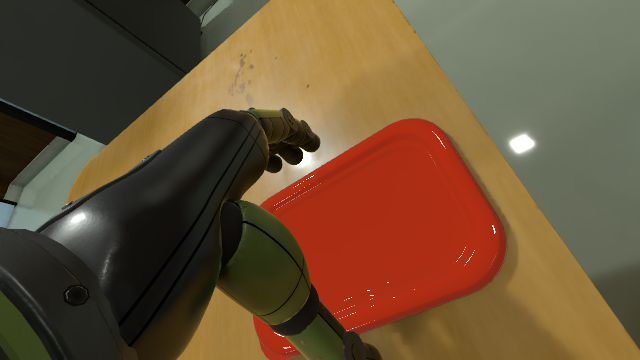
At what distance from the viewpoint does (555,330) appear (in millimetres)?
136

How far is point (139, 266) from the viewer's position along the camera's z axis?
69 millimetres

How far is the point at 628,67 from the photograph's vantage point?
0.576 m

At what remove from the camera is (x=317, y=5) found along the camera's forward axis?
1.139 ft

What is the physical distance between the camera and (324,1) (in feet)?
1.123

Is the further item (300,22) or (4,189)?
(4,189)

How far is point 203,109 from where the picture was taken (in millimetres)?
402

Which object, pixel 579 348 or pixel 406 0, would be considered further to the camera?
pixel 406 0

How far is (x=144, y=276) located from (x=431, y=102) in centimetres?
20.1

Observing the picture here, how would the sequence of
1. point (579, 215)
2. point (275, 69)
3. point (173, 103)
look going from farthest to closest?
point (579, 215), point (173, 103), point (275, 69)

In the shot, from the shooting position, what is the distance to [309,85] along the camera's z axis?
29.9cm

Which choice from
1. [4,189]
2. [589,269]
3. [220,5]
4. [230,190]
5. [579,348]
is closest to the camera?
[230,190]

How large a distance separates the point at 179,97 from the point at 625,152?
0.721 meters

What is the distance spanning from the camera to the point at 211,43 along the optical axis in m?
1.704

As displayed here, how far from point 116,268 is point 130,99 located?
5.300 feet

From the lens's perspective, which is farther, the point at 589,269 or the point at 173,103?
the point at 589,269

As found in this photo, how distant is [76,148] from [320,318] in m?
2.887

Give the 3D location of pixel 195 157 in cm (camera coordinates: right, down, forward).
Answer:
(-3.9, -0.7, 10.0)

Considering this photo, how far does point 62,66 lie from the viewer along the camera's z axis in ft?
4.068

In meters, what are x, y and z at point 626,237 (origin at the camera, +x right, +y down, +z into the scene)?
(0.472, 0.089, 0.489)

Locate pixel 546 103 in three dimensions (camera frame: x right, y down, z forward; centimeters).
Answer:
(45.0, -15.2, 63.1)

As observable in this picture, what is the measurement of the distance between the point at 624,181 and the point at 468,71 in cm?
38.3

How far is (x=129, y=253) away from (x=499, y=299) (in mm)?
157
